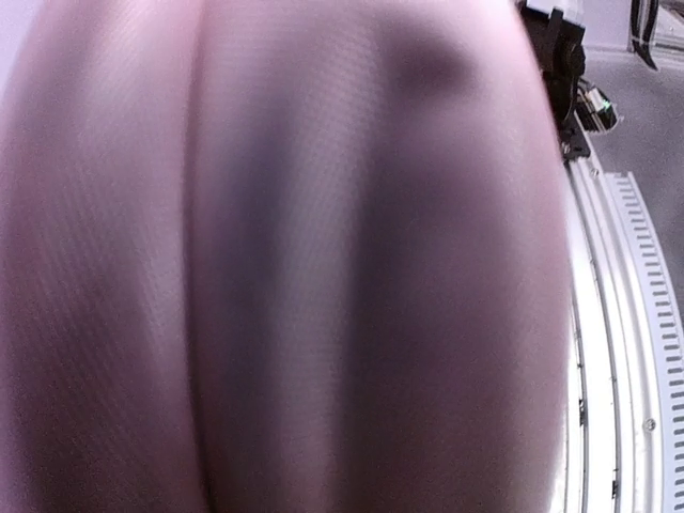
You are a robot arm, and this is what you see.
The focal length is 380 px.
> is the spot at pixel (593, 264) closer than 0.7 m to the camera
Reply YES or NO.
YES
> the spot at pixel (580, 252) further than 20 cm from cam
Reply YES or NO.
YES
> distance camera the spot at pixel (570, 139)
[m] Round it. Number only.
0.38
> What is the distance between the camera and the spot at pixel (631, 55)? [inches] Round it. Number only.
18
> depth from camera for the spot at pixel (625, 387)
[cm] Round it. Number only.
24
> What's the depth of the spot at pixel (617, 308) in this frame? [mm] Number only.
275
